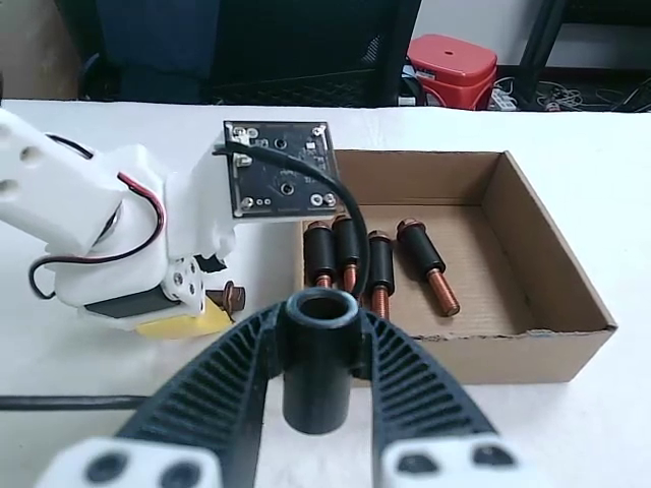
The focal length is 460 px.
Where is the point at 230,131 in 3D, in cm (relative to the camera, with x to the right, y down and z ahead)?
(-3.6, -3.9, 15.9)

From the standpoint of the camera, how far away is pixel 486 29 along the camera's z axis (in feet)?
6.381

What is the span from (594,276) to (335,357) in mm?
257

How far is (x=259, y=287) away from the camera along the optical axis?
0.285 meters

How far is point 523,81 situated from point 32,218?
2240 millimetres

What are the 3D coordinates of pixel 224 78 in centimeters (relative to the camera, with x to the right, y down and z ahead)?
(-15.4, -23.0, 63.9)

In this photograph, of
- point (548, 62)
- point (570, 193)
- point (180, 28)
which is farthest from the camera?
point (548, 62)

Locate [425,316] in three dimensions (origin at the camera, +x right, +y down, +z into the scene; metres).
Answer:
(0.054, 0.043, 0.273)

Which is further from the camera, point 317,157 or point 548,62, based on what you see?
point 548,62

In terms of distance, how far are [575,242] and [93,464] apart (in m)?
0.339

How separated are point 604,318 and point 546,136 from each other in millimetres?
267

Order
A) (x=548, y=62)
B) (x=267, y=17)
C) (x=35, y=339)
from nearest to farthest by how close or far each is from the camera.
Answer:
(x=35, y=339)
(x=267, y=17)
(x=548, y=62)

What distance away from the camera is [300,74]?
66.6 centimetres

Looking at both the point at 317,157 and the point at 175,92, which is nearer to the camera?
the point at 317,157

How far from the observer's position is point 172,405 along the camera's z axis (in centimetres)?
9.0

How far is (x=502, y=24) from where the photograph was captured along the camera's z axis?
6.392 feet

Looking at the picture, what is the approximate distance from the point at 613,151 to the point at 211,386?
44.9cm

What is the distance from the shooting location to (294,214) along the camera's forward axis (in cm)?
16.2

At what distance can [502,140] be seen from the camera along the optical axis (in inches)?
16.84

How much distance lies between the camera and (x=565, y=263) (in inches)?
9.89

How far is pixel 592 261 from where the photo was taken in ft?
1.050

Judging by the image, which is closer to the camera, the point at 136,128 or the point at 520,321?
the point at 520,321

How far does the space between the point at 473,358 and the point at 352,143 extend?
24.2 centimetres
